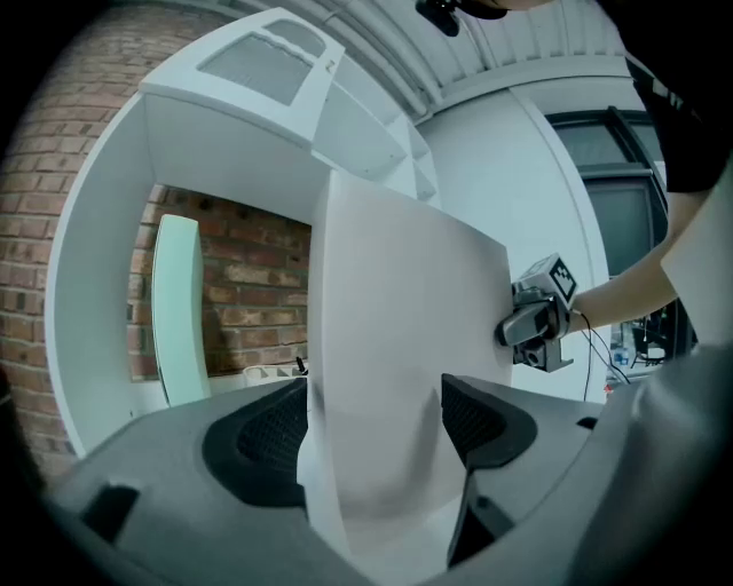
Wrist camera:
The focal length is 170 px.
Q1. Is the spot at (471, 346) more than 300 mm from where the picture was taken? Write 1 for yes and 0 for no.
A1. 0

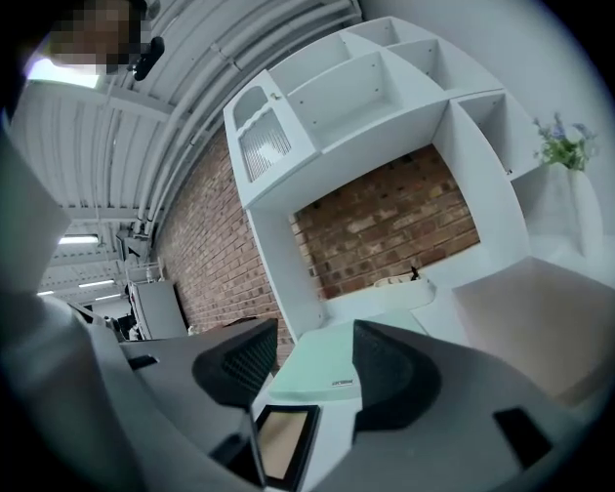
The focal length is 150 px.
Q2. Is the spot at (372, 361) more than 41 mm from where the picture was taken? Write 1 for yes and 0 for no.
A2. 1

